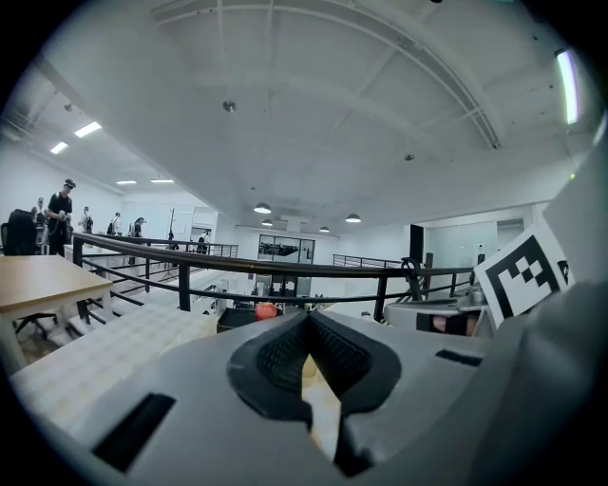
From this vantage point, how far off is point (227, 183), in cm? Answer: 429.5 cm
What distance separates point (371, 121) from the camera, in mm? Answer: 2400 mm
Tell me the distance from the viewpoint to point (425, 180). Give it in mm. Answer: 3116 mm
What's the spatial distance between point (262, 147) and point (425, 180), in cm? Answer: 451.7 cm
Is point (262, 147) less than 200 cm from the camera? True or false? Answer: false
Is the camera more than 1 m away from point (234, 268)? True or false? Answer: false
